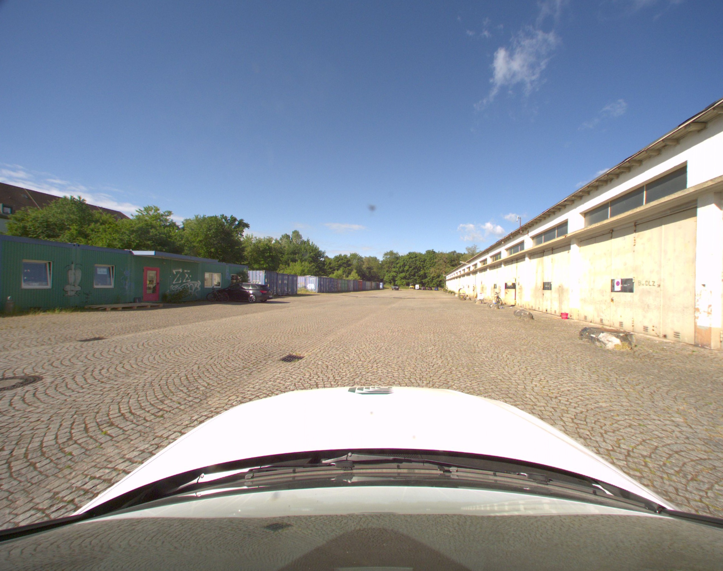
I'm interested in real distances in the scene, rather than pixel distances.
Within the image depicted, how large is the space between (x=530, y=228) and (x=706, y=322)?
488 inches

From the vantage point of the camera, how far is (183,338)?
752 centimetres

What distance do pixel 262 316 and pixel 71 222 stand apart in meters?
53.5

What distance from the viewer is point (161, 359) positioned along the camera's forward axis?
17.9ft

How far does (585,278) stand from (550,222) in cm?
451

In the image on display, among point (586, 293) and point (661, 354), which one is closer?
point (661, 354)

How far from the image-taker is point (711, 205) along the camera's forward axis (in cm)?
650

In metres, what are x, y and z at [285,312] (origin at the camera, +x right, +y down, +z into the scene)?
(-4.44, 1.54, 14.80)

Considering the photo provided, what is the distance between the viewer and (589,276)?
11.5m

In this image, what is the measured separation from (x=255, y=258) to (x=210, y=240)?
664 inches

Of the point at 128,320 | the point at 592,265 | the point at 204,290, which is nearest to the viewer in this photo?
the point at 128,320

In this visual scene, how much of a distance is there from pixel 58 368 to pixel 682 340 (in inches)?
554

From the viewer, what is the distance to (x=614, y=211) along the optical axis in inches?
396

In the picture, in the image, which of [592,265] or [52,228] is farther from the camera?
[52,228]

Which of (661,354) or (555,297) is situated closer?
(661,354)

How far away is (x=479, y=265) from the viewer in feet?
116

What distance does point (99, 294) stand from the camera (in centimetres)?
1362

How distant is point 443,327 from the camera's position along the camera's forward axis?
10.0m

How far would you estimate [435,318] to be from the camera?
12771 millimetres

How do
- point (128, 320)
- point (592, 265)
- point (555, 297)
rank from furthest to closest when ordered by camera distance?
point (555, 297), point (592, 265), point (128, 320)

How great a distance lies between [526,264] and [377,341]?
50.4 feet

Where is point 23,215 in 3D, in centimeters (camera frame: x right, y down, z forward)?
(-5414, -1075, 4275)

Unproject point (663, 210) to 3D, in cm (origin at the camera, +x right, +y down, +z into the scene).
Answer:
(873, -212, 795)
